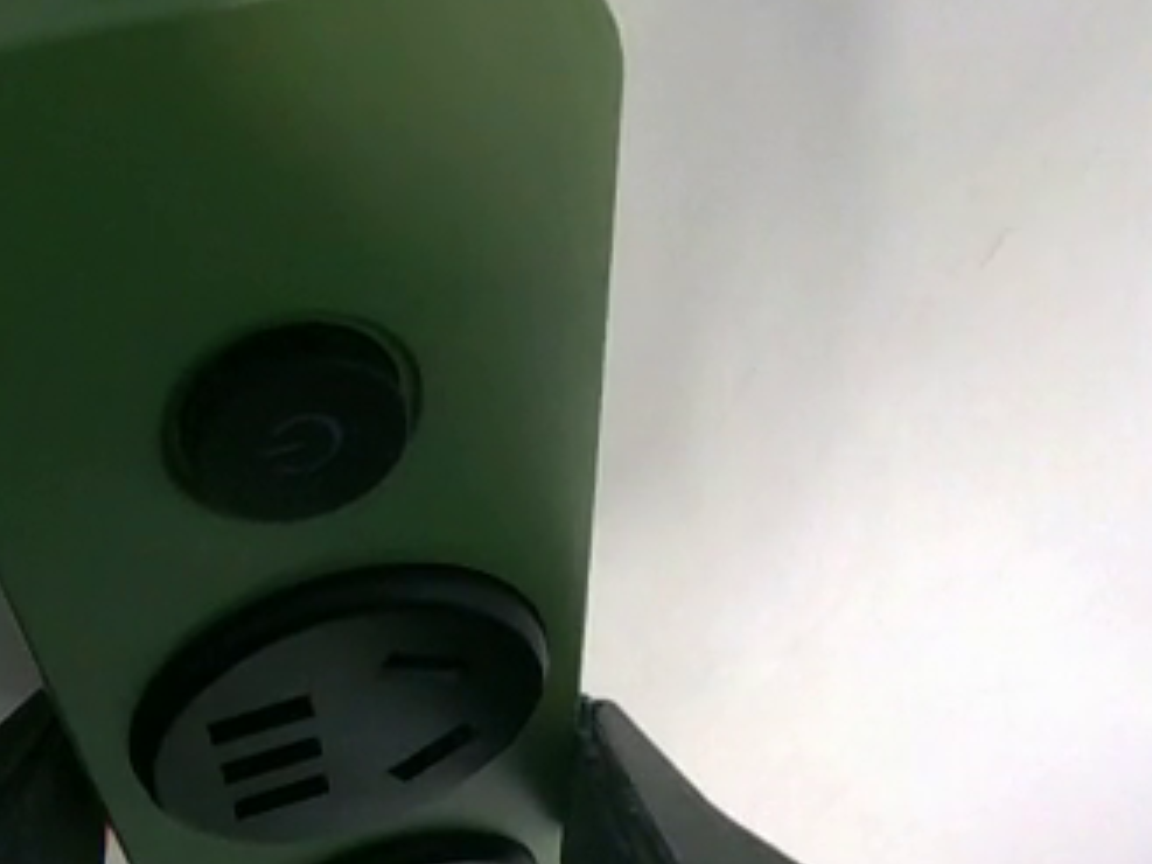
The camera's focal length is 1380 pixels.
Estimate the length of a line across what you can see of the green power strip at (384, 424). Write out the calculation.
Real size ≈ 4.6 cm
Edges: (11, 599), (604, 322)
Apparent size = √((604 - 11)² + (599 - 322)²) = 655 px
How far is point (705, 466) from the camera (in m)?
0.17
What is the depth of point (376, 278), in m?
0.08
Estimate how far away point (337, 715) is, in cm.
11.3
